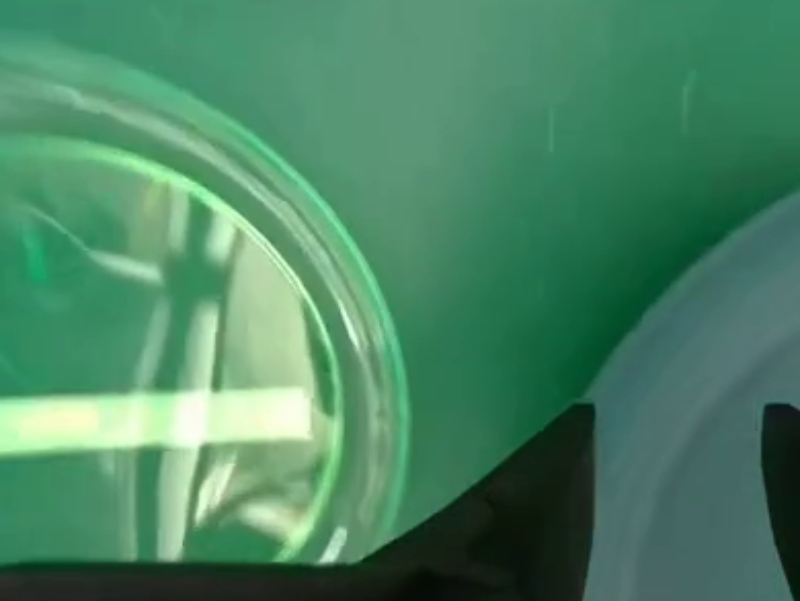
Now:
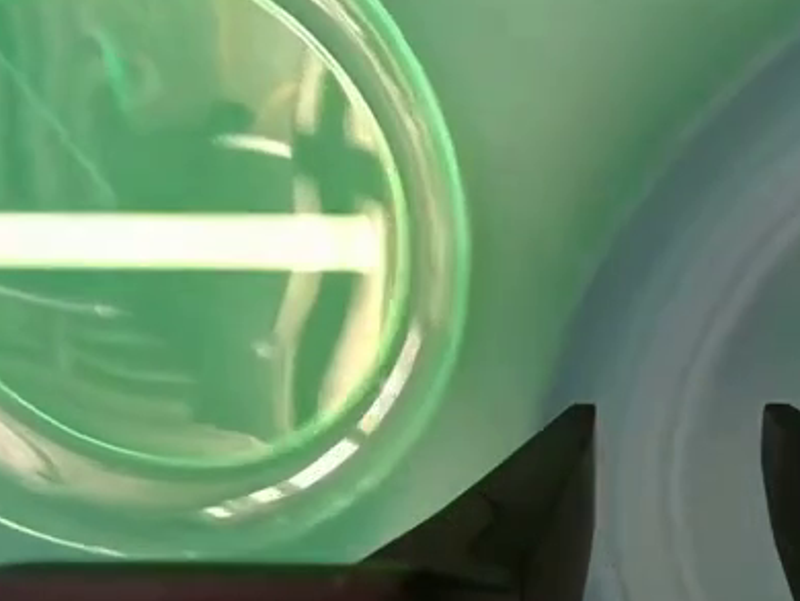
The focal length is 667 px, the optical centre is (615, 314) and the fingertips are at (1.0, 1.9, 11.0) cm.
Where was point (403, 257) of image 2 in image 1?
[334, 435]
